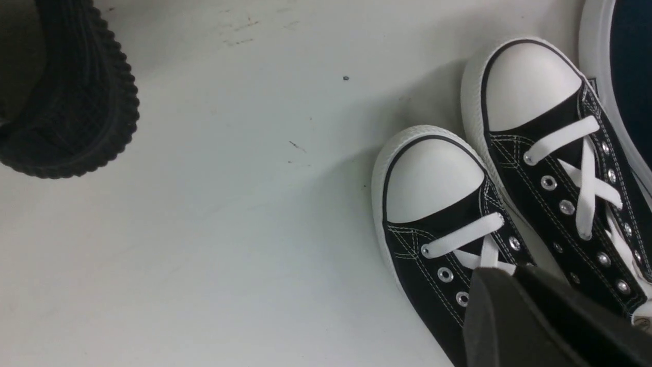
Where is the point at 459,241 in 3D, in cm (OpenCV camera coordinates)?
(8.3, 3.6, 29.0)

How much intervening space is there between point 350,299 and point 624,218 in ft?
0.63

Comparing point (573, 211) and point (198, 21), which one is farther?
point (198, 21)

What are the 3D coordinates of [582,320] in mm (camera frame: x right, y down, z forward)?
(51, 27, 92)

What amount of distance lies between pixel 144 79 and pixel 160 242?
0.12 m

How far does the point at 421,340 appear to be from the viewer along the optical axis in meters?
0.36

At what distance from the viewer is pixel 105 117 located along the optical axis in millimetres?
242

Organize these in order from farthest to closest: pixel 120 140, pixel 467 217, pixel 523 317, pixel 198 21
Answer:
pixel 198 21 → pixel 467 217 → pixel 120 140 → pixel 523 317

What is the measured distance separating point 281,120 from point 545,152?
0.18 m

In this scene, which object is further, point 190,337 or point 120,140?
point 190,337

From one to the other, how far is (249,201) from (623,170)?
25.7cm

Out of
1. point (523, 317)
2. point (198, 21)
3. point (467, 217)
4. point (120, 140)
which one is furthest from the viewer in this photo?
point (198, 21)

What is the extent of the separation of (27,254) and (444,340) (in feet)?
1.00

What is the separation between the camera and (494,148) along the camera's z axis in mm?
318

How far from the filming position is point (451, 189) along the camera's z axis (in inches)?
11.69

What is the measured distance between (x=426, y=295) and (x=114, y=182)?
0.777 feet

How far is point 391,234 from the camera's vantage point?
0.31m

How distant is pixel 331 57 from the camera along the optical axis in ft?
1.15

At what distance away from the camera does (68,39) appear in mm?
204

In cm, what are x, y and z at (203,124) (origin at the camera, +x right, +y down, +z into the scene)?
(-9.1, -4.4, 34.7)

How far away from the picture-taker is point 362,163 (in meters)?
0.35

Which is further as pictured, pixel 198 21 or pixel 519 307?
pixel 198 21

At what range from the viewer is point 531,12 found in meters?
0.36
